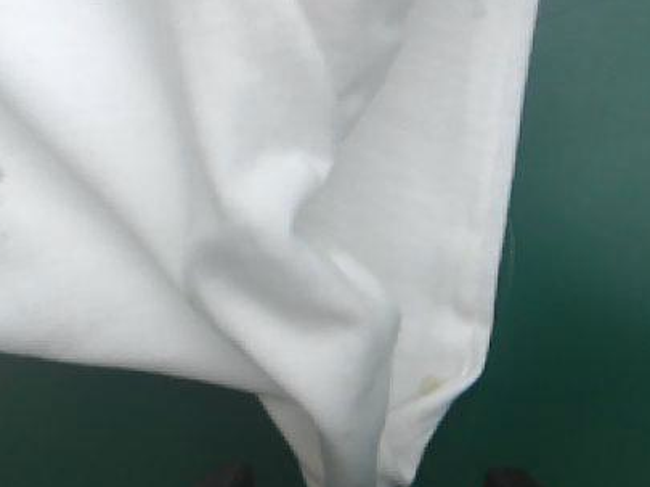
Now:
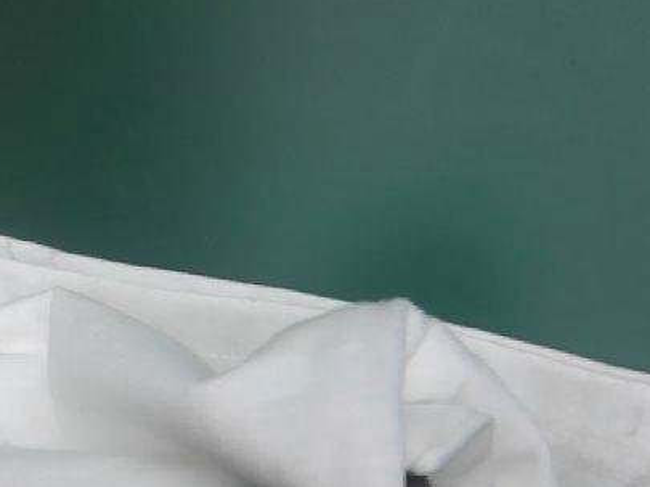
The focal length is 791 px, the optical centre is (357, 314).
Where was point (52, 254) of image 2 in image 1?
out of view
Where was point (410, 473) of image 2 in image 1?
moved
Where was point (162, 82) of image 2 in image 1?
out of view
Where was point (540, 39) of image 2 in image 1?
out of view
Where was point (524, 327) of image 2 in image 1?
out of view
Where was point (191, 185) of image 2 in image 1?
out of view
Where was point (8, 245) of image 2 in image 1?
out of view
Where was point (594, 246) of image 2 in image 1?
out of view
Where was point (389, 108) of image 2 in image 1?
out of view
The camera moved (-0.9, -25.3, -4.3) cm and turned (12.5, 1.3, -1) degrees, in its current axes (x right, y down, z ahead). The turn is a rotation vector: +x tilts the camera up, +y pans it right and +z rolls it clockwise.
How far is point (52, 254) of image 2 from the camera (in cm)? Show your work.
Match in image 1: out of view, so can't triangulate
Depth ≈ 18.6 cm
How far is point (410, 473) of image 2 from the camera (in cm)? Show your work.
Match in image 1: it moved, so can't triangulate
Depth ≈ 11.4 cm
